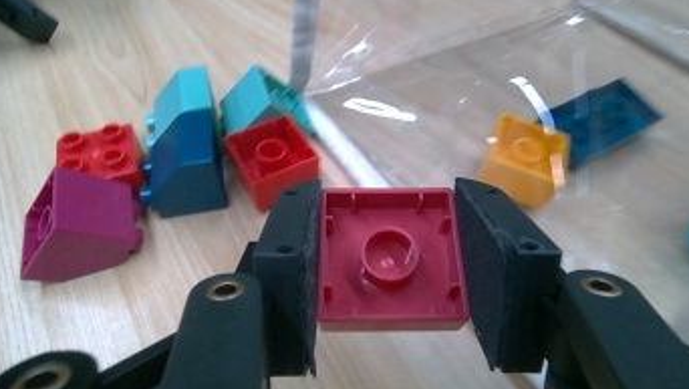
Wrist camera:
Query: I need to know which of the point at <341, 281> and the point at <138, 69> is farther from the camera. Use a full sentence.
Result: As for the point at <341, 281> and the point at <138, 69>, the farther away is the point at <138, 69>.
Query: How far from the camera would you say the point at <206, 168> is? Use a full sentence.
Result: The camera sees the point at <206, 168> at a depth of 6.9 inches.
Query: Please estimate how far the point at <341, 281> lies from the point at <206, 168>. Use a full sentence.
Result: The estimated distance from the point at <206, 168> to the point at <341, 281> is 4.0 inches.
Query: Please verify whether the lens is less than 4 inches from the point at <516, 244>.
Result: Yep
